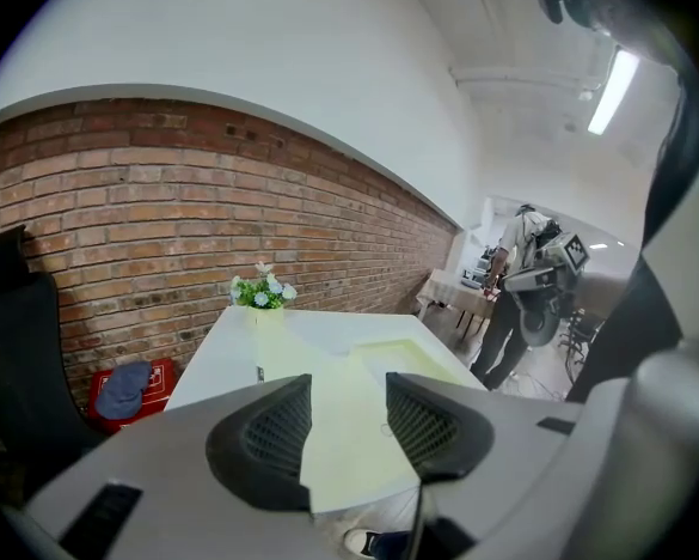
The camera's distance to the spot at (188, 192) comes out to 43.7 cm.
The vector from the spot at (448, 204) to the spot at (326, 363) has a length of 200.7 cm.
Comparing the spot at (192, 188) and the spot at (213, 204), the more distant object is the spot at (213, 204).
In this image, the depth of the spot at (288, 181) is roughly 68.5 cm.
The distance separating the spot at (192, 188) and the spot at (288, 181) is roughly 36.9 cm.
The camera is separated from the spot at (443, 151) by 130.1 cm.
